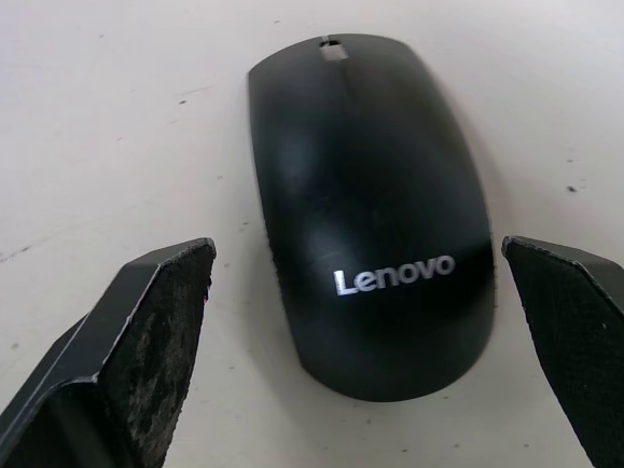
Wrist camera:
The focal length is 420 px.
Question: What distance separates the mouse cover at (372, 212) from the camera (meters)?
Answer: Maybe 0.097 meters.

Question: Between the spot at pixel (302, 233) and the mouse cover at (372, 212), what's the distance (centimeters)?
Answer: About 1.7 centimeters, straight-line.

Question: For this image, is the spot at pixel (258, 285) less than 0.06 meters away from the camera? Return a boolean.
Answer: false

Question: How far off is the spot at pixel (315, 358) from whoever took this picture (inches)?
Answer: It's roughly 4.0 inches from the lens.

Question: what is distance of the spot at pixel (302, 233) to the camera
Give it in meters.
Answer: Looks like 0.101 meters.

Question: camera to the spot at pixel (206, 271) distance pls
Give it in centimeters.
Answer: The camera is 10.1 centimeters from the spot at pixel (206, 271).

